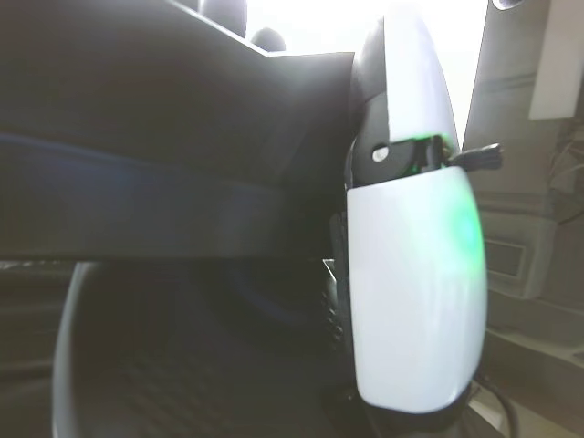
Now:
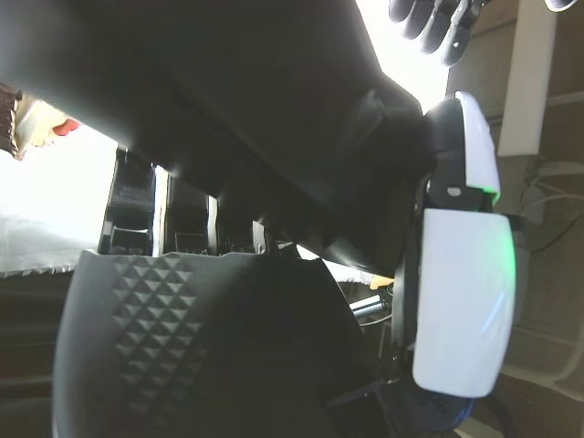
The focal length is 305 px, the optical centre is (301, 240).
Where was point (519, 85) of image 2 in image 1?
[556, 39]
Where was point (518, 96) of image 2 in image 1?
[554, 51]
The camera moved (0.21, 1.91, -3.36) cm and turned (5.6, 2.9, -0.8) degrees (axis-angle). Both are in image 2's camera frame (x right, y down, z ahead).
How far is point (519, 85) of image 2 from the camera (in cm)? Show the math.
In image 1: (556, 39)
Lens distortion: too large to triangulate
Depth by eye ≈ 181.3 cm
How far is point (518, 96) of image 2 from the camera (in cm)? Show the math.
In image 1: (554, 51)
Lens distortion: too large to triangulate
Depth by eye ≈ 180.7 cm
